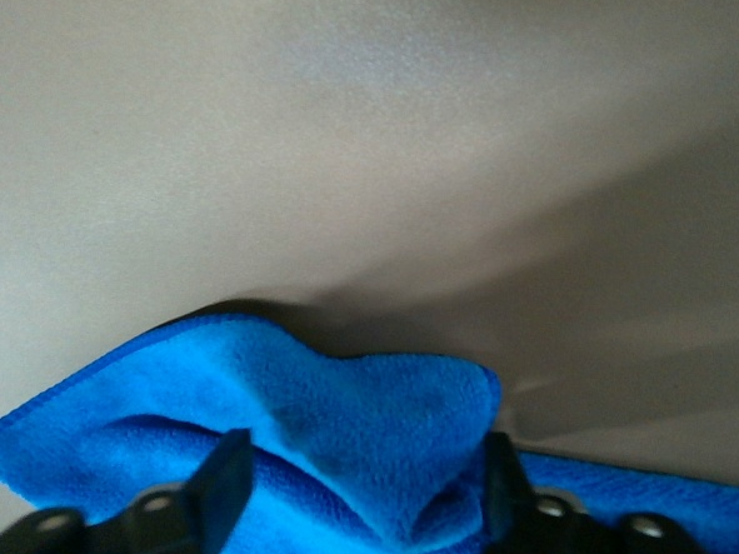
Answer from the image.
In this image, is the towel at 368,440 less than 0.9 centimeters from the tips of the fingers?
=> no
